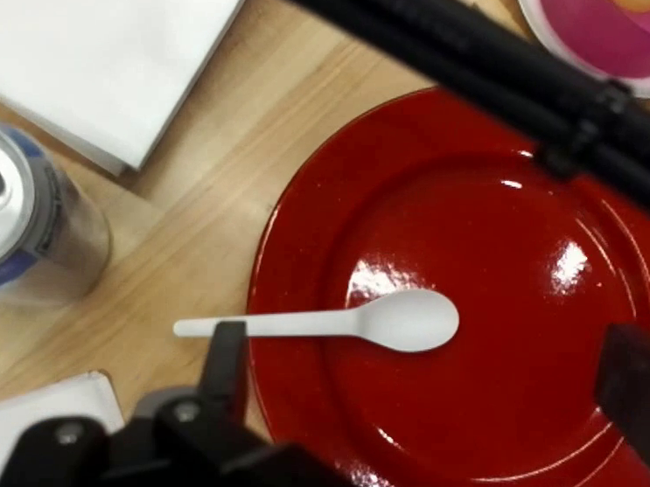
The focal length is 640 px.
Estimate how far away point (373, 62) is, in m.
0.374
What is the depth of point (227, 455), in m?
0.099
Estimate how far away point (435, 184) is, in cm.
35.4
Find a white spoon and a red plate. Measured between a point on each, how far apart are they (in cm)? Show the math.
White spoon: pixel (408, 320), depth ≈ 34.1 cm
Red plate: pixel (420, 204), depth ≈ 35.2 cm
Difference in the image plane ≈ 6.4 cm
Depth difference = 35.2 - 34.1 = 1.1 cm
Total distance = sqrt(difference in the image plane^2 + depth difference^2) = sqrt(6.4^2 + 1.1^2) = 6.5 cm
